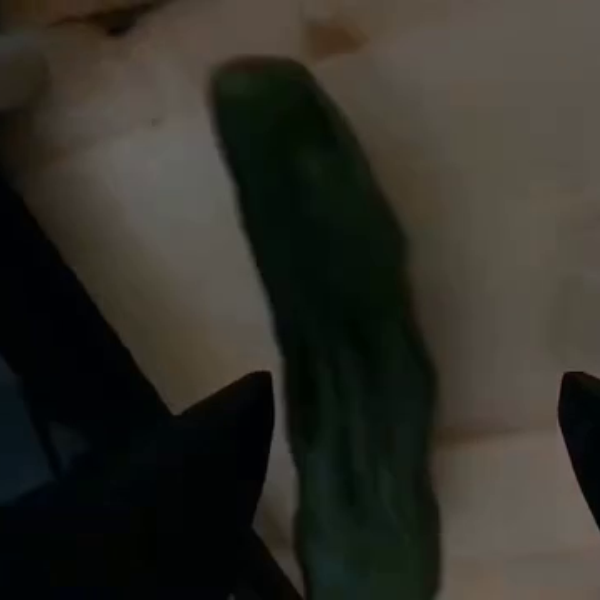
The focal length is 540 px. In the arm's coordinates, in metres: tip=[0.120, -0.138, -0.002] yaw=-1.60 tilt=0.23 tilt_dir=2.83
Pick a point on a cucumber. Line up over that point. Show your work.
Cucumber: pixel (339, 335)
Where the gripper would land: (423, 391)
Gap right in the picture ~ -0.016 m
Gap up in the picture ~ 0.015 m
Picture right, in the arm's axes = (cos(yaw), sin(yaw)) = (cos(-1.60), sin(-1.60)) = (-0.029, -1.000)
Picture up, in the arm's axes = (-sin(yaw), cos(yaw)) = (1.000, -0.029)
Move = gap right * picture right + gap up * picture up = -0.016 * (-0.029, -1.000) + 0.015 * (1.000, -0.029) = (0.015, 0.016) m
Goal = tip + move = (0.120, -0.138) + (0.015, 0.016) = (0.135, -0.122) m
Distance to move = sqrt(0.015**2 + 0.016**2) = 0.022 m
Lined up already (within 0.02 m)? 0.022 >= 0.02, so no
